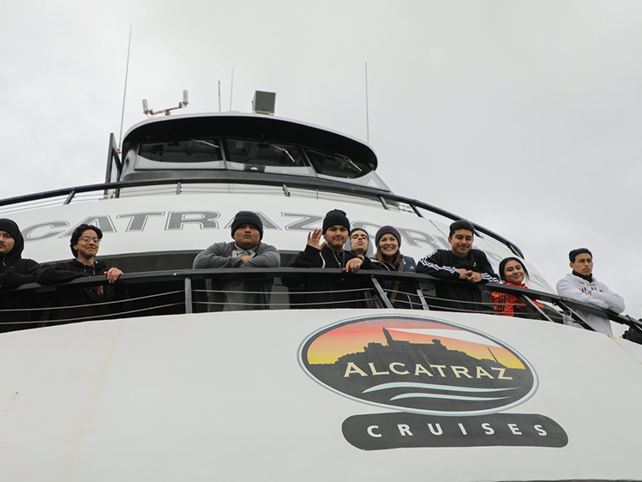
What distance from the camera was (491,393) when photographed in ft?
9.91

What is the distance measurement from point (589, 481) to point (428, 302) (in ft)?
6.52

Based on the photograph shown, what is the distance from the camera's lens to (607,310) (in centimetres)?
460

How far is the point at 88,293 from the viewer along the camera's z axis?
381 cm

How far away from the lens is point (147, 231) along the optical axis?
17.7 ft

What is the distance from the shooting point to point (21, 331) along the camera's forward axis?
3073 millimetres

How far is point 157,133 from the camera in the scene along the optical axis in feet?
27.1

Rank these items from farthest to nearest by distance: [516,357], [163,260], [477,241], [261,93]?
[261,93]
[477,241]
[163,260]
[516,357]

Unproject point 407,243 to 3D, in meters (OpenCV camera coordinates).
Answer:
(0.91, 0.02, 5.94)

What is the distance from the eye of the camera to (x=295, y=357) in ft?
10.1

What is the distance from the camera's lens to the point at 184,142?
8221 mm

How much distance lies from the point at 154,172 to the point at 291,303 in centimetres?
443

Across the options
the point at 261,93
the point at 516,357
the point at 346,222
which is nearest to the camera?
the point at 516,357

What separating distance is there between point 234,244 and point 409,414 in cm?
205

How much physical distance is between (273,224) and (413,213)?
85.6 inches

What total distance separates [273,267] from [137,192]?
12.5ft

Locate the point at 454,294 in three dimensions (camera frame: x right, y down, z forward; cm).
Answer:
(100, 40, 422)

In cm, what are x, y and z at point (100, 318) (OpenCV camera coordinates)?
(-156, 55, 389)

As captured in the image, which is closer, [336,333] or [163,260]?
[336,333]

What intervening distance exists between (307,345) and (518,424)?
1157 millimetres

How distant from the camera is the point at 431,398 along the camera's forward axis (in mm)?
2891

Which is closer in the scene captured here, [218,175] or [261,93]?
[218,175]

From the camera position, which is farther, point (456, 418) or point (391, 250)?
point (391, 250)
